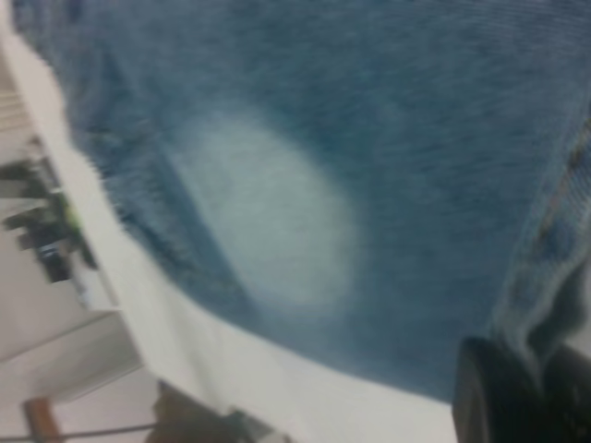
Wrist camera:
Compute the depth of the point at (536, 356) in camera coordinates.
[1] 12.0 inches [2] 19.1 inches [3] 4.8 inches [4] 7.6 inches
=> [3] 4.8 inches
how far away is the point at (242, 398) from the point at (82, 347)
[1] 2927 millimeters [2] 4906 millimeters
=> [1] 2927 millimeters
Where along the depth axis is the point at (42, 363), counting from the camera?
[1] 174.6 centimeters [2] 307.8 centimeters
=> [2] 307.8 centimeters
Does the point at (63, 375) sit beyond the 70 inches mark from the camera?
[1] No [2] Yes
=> [2] Yes
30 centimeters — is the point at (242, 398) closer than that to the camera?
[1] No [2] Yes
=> [1] No
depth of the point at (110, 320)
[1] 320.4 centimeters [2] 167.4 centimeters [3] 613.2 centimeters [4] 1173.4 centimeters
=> [1] 320.4 centimeters
